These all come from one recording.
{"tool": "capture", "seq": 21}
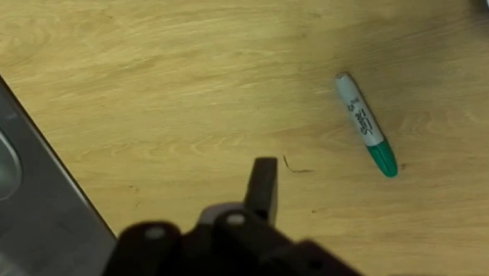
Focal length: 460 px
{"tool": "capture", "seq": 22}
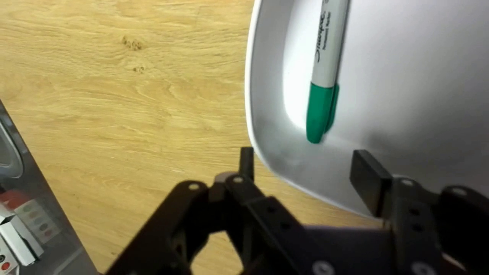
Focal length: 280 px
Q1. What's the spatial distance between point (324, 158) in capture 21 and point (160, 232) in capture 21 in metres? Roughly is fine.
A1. About 0.41 meters.

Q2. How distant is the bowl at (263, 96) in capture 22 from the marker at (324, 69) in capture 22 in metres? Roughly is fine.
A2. My estimate is 0.05 meters.

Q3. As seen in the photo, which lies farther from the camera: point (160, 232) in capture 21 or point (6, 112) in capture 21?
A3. The more distant is point (6, 112) in capture 21.

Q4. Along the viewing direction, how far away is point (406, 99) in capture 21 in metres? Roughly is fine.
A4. The depth is 0.44 meters.

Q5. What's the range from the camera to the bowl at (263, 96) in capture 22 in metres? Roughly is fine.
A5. Estimated at 0.20 meters.

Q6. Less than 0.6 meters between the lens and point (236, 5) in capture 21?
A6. yep

